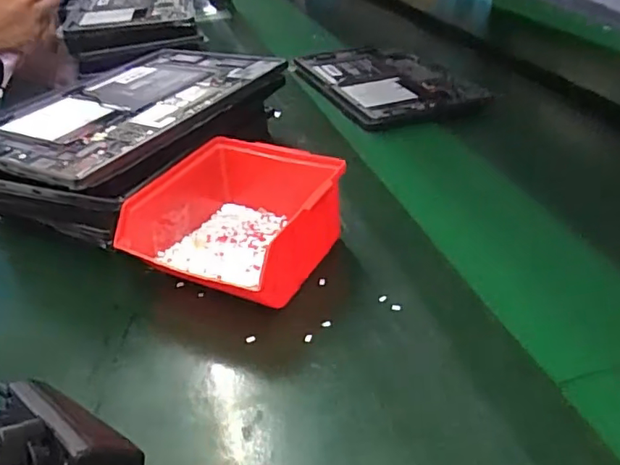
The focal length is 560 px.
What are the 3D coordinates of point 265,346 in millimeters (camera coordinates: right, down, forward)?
(-29, 73, 359)

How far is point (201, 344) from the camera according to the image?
1.194 feet

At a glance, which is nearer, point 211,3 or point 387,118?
point 387,118

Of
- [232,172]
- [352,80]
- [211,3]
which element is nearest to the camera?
[232,172]

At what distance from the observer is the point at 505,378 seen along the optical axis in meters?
0.333

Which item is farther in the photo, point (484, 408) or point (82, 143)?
point (82, 143)

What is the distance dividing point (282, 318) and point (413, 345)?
8.8 centimetres

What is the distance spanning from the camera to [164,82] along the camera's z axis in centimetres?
53.3

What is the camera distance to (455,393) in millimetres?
324

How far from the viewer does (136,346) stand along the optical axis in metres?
0.365

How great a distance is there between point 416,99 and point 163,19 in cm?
36.0

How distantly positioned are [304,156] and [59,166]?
178mm

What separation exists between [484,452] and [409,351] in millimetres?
76

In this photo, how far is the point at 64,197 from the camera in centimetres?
41.7

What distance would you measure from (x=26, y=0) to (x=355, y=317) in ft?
1.848

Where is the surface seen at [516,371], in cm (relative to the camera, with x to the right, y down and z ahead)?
(12.4, 8.4, 33.7)

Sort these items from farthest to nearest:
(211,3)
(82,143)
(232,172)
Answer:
(211,3) > (232,172) > (82,143)

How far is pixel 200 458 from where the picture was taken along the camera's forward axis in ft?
0.961

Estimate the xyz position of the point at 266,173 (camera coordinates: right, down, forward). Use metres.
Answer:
(-0.035, -0.048, 0.456)

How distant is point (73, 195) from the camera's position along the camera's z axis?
409 mm

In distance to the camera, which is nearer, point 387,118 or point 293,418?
point 293,418

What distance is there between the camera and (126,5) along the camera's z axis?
835 mm

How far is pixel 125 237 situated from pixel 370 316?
176 mm
